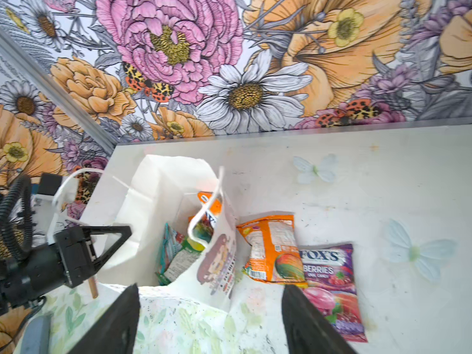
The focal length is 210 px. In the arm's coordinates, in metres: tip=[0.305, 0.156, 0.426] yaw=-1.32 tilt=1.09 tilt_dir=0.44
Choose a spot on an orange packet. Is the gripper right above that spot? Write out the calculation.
Orange packet: pixel (274, 264)
Going straight down, the gripper lands at: (280, 320)
Error right in the image ≈ 0.009 m (measured parallel to the ground, though from here the point appears left of the landing spot)
Error up in the image ≈ 0.088 m
Image right, in the arm's axes = (cos(yaw), sin(yaw)) = (cos(-1.32), sin(-1.32)) = (0.248, -0.969)
Image up, in the arm's axes = (-sin(yaw), cos(yaw)) = (0.969, 0.248)
Move = error right × image right + error up × image up = 0.009 × (0.248, -0.969) + 0.088 × (0.969, 0.248) = (0.088, 0.013) m
New position = tip + move = (0.305, 0.156) + (0.088, 0.013) = (0.393, 0.169) m
Length of the move = √(0.088² + 0.013²) = 0.089 m
Lined up (within 0.02 m)? 0.089 ≥ 0.02, so no
